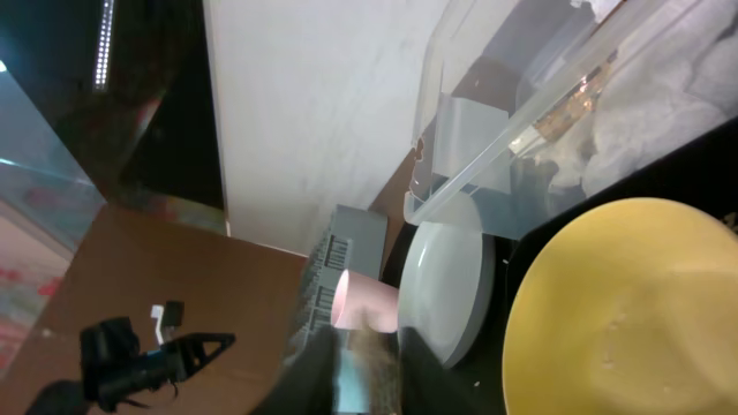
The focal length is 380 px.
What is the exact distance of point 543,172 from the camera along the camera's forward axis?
0.250 meters

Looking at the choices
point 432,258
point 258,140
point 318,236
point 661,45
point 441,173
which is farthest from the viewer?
point 318,236

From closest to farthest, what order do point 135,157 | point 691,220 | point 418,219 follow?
point 691,220
point 418,219
point 135,157

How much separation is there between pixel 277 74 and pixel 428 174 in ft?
1.427

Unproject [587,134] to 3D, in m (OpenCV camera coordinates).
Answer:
(0.125, -0.041, 0.210)

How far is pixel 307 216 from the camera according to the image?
1054mm

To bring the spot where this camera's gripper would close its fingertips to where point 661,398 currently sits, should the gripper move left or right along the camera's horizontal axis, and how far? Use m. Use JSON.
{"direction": "right", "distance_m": 0.130}

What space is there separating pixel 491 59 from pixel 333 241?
1.424 ft

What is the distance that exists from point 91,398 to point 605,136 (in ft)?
2.416

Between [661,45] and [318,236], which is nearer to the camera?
[661,45]

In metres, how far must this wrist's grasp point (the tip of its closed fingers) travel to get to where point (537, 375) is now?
0.144

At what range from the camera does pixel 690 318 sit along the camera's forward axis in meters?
0.160

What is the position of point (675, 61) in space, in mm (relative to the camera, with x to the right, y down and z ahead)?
(139, -65, 167)

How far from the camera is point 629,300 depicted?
0.610ft

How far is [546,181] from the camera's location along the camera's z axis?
254 millimetres

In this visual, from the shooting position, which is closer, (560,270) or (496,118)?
(560,270)

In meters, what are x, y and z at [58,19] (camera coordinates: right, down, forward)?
(-0.504, -0.307, 0.608)

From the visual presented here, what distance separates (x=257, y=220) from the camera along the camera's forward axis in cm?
114.6

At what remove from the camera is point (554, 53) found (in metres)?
0.307

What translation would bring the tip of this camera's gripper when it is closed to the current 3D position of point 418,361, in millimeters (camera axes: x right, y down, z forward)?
(10, -5, -23)

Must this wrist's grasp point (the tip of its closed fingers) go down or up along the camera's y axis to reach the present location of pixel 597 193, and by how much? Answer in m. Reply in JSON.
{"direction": "up", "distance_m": 0.042}

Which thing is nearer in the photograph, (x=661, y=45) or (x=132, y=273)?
(x=661, y=45)

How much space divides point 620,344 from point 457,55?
0.241 metres

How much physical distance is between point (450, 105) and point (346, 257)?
420mm

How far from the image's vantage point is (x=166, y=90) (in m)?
0.702

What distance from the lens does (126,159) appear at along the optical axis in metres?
0.994

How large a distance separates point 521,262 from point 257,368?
1109 mm
